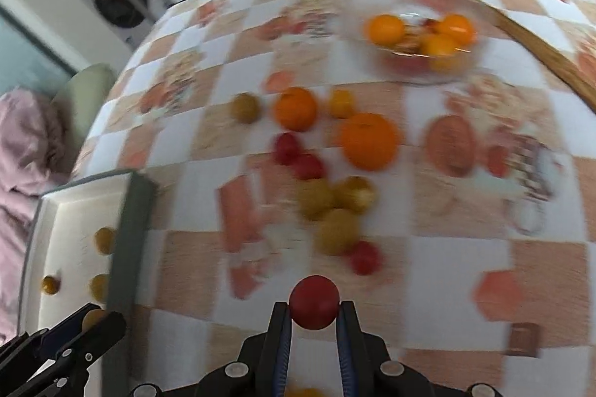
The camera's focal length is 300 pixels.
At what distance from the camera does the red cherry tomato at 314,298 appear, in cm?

11.4 centimetres

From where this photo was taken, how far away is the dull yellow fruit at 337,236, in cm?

17.0 centimetres

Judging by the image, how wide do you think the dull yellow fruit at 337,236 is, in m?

0.025 metres

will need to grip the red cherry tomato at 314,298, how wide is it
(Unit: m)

0.020 metres

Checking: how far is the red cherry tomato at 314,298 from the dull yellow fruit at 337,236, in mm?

62 millimetres

